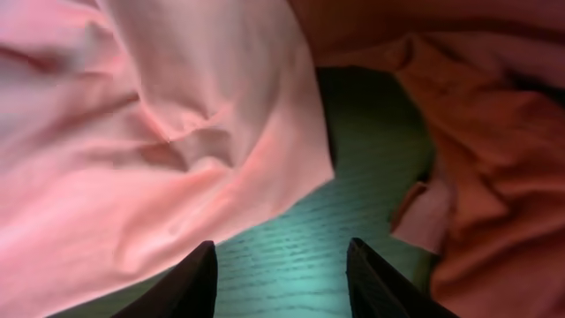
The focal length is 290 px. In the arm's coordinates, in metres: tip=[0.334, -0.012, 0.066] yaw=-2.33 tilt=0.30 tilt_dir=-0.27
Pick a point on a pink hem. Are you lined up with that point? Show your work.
Pink hem: pixel (132, 140)
Spot straight below the gripper: (299, 195)
Gap right in the image ≈ -0.102 m
Gap up in the image ≈ 0.030 m
Image right, in the arm's axes = (cos(yaw), sin(yaw)) = (cos(-2.33), sin(-2.33)) = (-0.688, -0.725)
Image up, in the arm's axes = (-sin(yaw), cos(yaw)) = (0.725, -0.688)
Move = gap right · image right + gap up · image up = -0.102 · (-0.688, -0.725) + 0.030 · (0.725, -0.688) = (0.092, 0.053) m
Goal = tip + move = (0.334, -0.012) + (0.092, 0.053) = (0.426, 0.041) m
Length of the move = √(0.092² + 0.053²) = 0.106 m
Lined up (within 0.02 m)? 0.106 ≥ 0.02, so no
